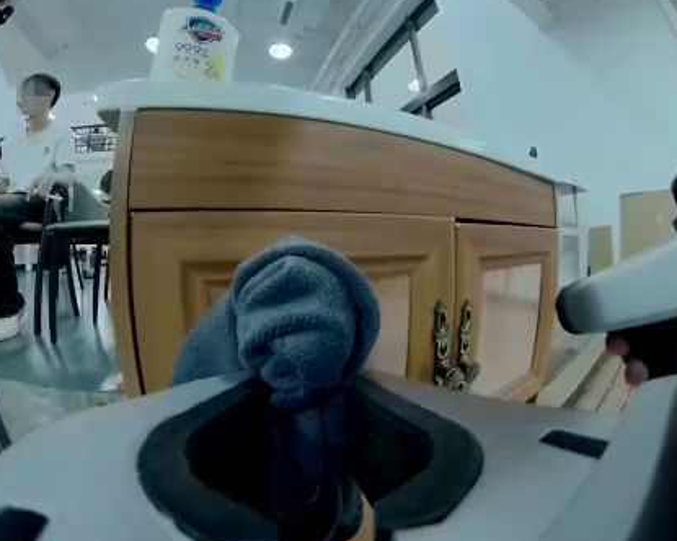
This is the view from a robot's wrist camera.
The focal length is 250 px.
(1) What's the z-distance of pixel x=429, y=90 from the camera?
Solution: 3103 mm.
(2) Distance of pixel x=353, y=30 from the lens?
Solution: 3462 mm.
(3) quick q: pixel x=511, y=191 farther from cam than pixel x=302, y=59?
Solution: No.
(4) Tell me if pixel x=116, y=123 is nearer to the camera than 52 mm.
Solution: No.
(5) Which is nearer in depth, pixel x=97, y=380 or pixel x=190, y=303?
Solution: Pixel x=190, y=303.
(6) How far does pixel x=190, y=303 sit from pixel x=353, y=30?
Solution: 5646 mm.
